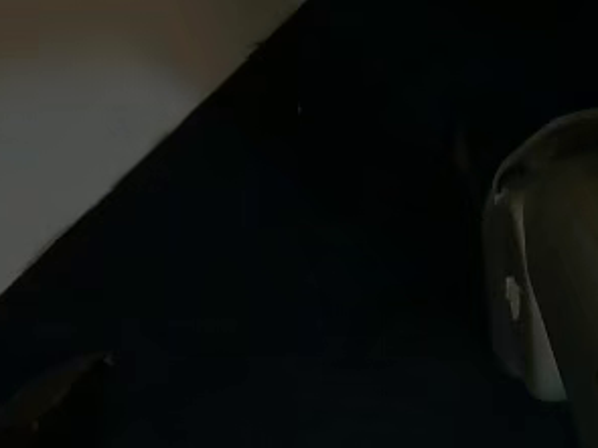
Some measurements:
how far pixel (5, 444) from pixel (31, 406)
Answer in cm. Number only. 0.8
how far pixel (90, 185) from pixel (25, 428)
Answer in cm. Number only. 56.6
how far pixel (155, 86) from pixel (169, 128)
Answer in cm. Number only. 3.4
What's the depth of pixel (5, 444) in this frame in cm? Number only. 8.1
